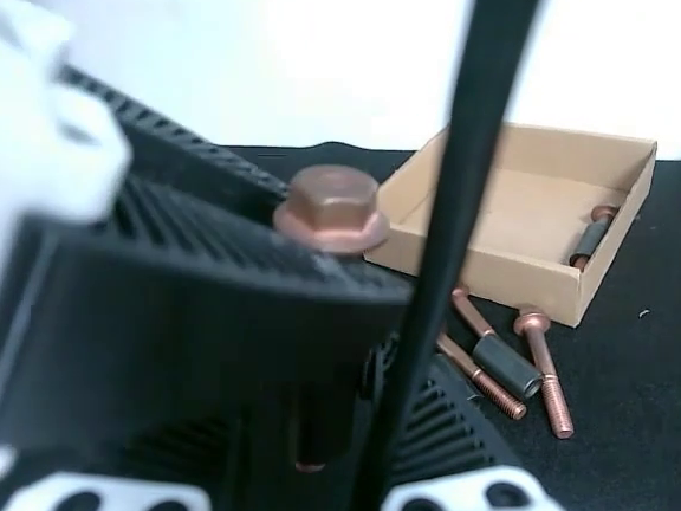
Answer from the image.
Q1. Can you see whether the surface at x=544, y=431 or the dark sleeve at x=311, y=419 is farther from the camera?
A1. The surface at x=544, y=431 is deeper.

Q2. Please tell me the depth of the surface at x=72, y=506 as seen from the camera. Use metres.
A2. The depth is 0.074 metres.

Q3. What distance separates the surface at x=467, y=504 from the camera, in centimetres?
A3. I'd estimate 7.7 centimetres.

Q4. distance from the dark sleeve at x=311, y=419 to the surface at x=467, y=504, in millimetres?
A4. They're about 50 millimetres apart.

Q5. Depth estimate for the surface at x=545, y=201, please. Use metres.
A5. About 0.380 metres from the camera.

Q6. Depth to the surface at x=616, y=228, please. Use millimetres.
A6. Depth: 298 millimetres.

